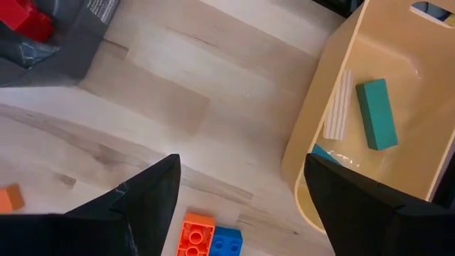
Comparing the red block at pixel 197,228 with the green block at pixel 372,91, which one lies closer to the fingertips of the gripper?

red block

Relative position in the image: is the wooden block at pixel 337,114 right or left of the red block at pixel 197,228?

right

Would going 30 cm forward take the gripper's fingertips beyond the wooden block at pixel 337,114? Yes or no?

Yes.

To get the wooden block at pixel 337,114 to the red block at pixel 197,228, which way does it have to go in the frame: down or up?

down

